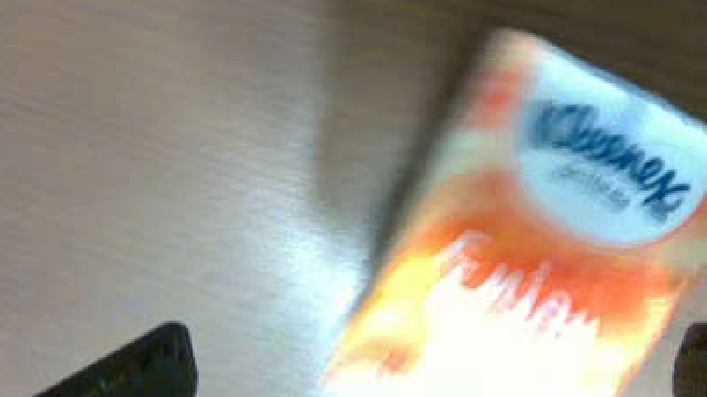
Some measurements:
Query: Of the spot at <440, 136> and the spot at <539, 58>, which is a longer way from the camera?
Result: spot at <440, 136>
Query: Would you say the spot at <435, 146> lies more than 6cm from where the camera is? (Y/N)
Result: Y
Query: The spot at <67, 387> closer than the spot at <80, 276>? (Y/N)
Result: Y
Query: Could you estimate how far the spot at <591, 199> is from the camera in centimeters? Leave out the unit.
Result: 9.4
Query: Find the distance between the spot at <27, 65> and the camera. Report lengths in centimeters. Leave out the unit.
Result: 14.4
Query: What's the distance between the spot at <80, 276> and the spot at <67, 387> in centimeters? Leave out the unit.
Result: 8.7
